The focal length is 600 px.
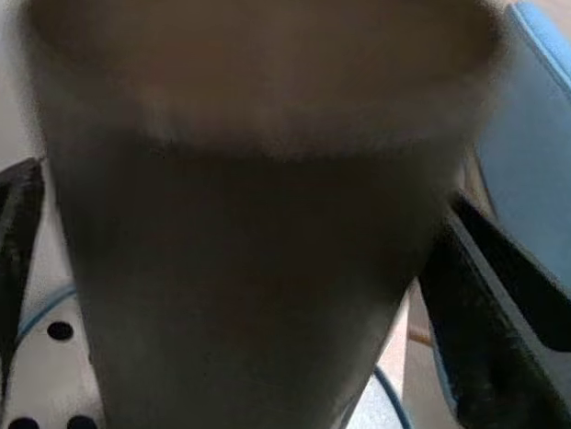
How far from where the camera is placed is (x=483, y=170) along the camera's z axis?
0.861 metres

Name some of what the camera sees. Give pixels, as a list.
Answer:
- cup (252,232)

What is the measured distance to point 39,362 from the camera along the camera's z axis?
0.591 ft

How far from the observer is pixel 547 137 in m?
0.670

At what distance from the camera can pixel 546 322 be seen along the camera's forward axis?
116 mm

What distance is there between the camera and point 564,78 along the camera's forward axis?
0.635 m
